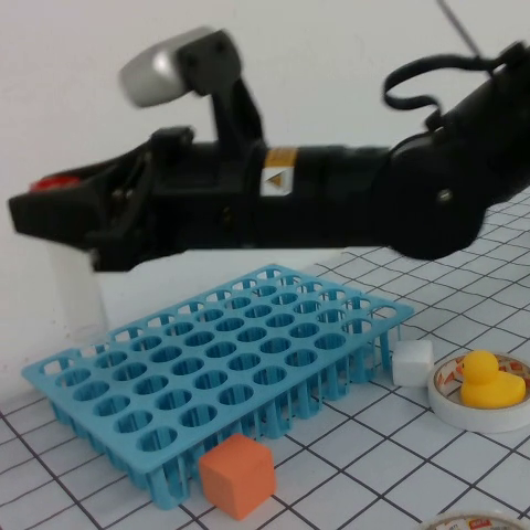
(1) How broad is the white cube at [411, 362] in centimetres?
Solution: 3.4 centimeters.
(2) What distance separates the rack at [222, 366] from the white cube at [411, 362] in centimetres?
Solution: 15.5 centimeters.
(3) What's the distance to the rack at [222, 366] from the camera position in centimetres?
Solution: 53.4 centimeters.
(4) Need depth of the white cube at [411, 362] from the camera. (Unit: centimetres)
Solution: 56.4 centimeters.
